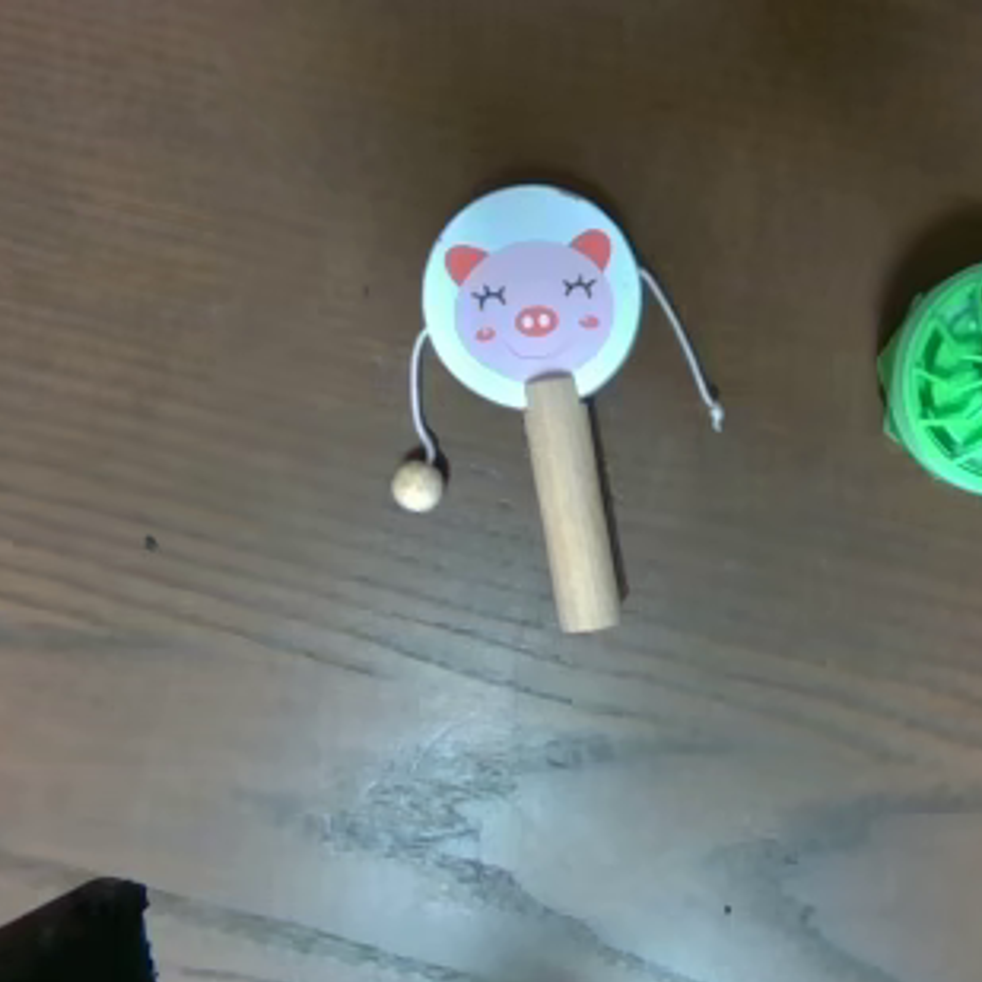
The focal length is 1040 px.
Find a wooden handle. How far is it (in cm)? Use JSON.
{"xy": [554, 414], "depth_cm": 23.5}
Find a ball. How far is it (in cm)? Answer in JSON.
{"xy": [414, 487], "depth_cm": 24.3}
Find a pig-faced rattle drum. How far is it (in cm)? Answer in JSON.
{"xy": [535, 274], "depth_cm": 23.4}
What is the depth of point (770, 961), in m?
0.273
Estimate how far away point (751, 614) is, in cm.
25.8
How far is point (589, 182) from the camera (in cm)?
24.1
